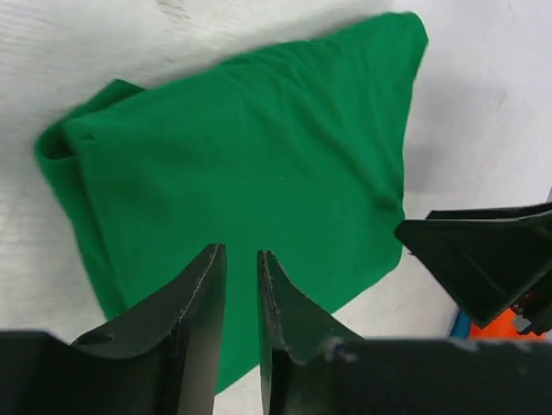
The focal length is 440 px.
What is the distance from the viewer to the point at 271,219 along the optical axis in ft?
0.91

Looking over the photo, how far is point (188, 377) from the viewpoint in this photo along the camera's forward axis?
0.08 meters

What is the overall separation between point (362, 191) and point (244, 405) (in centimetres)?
19.1

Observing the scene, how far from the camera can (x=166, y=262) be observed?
230 millimetres

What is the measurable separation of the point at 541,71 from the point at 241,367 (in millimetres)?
474

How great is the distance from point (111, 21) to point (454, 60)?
30.6 cm

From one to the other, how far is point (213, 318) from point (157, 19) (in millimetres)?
161

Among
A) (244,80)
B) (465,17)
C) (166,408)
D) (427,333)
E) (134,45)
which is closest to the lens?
(166,408)

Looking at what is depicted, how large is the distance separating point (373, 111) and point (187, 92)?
14.6cm

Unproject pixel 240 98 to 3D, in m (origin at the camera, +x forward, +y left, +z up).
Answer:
(0.229, 0.019, 0.057)

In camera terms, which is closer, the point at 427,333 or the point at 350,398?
the point at 350,398

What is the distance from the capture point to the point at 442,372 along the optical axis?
0.106 ft

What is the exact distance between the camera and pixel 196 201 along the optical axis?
0.764 feet

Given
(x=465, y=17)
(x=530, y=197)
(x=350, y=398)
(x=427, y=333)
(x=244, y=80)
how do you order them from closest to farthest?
(x=350, y=398), (x=244, y=80), (x=465, y=17), (x=427, y=333), (x=530, y=197)

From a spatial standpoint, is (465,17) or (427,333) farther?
(427,333)

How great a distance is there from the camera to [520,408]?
0.03 m

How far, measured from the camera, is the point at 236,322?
0.913ft

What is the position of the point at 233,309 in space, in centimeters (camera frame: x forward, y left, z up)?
(27.5, 2.7, -6.4)

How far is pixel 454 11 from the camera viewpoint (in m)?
0.37

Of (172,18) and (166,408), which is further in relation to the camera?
(172,18)

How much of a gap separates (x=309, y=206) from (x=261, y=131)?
0.230 ft

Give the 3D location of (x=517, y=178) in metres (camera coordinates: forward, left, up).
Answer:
(0.558, -0.301, 0.036)

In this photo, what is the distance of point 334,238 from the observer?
31.9cm
